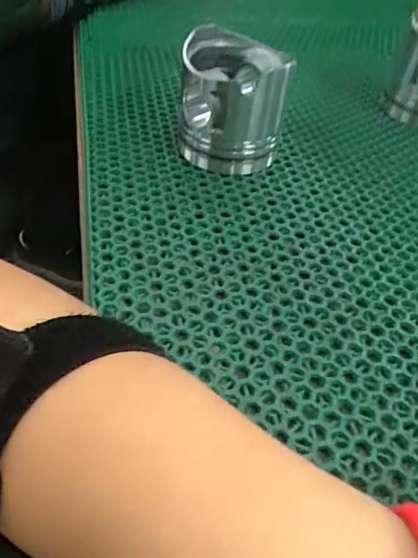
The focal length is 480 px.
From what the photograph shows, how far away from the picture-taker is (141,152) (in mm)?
428

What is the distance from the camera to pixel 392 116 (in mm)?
520

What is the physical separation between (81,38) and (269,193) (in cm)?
41.5

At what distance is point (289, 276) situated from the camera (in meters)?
0.336

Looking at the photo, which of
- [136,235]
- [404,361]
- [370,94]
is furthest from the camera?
[370,94]

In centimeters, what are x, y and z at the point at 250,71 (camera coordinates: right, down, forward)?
(3.7, -18.4, 41.8)

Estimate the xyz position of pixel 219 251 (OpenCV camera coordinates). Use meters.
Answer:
(0.007, -0.020, 0.349)

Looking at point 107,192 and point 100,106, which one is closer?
point 107,192

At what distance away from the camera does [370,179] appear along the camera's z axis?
1.403 feet

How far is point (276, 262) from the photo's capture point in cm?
34.4

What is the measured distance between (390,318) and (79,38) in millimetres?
561

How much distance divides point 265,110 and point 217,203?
0.275 feet

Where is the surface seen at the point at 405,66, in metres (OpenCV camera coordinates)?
(0.204, -0.220, 0.492)

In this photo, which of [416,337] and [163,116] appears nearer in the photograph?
[416,337]

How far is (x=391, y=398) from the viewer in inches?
10.90

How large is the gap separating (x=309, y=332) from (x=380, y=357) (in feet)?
0.146

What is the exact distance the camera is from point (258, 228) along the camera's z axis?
370 mm

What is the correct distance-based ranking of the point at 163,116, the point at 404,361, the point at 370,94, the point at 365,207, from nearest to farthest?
1. the point at 404,361
2. the point at 365,207
3. the point at 163,116
4. the point at 370,94

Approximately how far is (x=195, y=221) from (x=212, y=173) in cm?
6.7

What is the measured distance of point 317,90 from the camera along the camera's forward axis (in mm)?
539

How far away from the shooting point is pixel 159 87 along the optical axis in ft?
1.677

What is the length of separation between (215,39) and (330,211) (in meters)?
0.186
